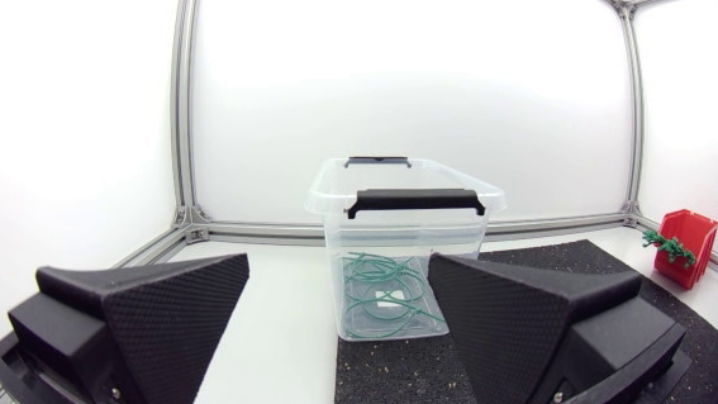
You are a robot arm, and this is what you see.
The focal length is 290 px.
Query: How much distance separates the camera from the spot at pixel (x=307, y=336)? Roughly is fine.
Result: I'd say 0.32 m.
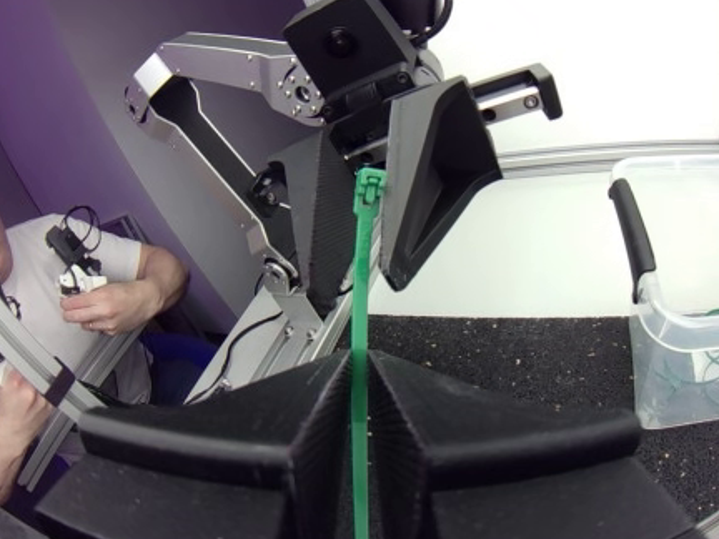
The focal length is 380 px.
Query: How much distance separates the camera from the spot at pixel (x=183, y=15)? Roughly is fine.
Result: I'd say 1.18 m.
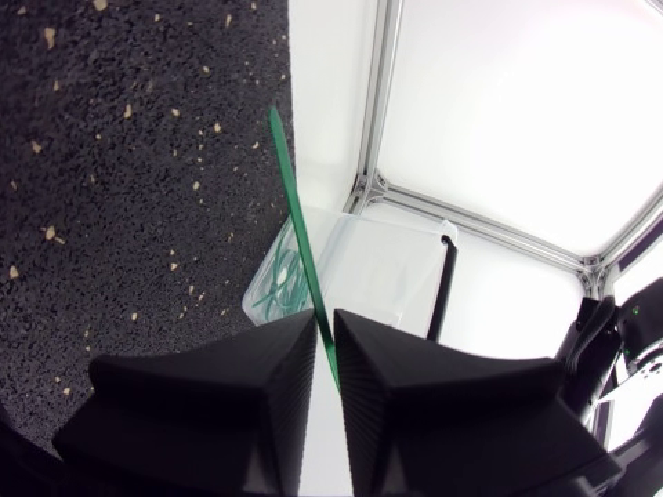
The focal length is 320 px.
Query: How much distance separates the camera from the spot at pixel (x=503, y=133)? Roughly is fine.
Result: I'd say 0.56 m.
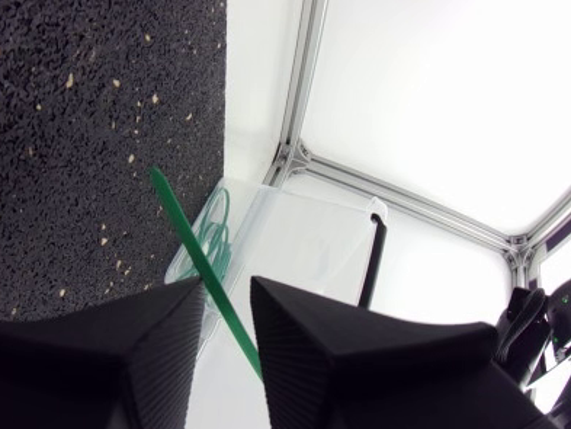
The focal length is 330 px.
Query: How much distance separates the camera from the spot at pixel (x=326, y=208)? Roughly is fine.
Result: I'd say 0.33 m.
